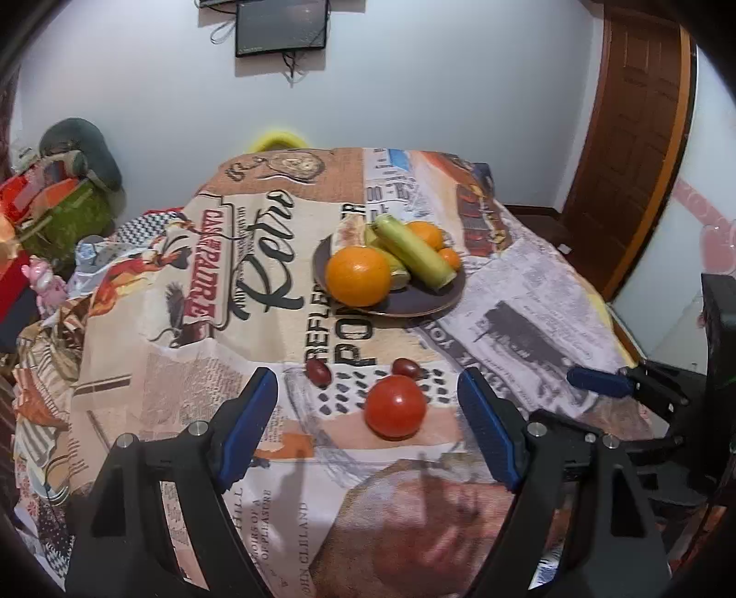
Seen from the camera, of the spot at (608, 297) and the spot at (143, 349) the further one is the spot at (608, 297).
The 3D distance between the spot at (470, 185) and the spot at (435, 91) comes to 97.9 cm.
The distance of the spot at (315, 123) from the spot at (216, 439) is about 139.5 cm.
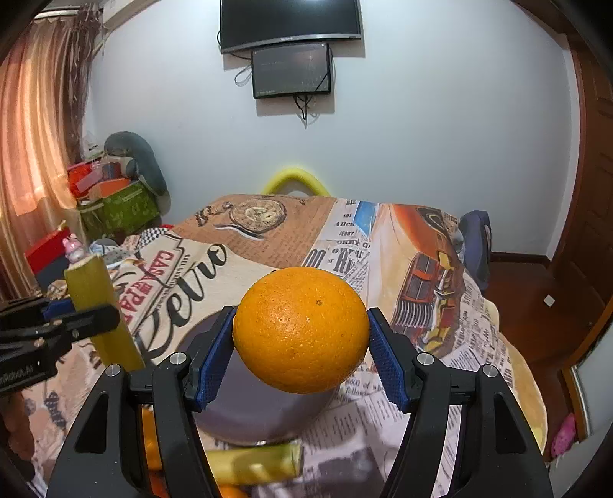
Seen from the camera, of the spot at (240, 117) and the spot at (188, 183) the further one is the spot at (188, 183).
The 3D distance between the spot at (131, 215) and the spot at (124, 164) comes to 33.9 cm.
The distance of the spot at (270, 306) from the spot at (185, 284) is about 31.6 cm.
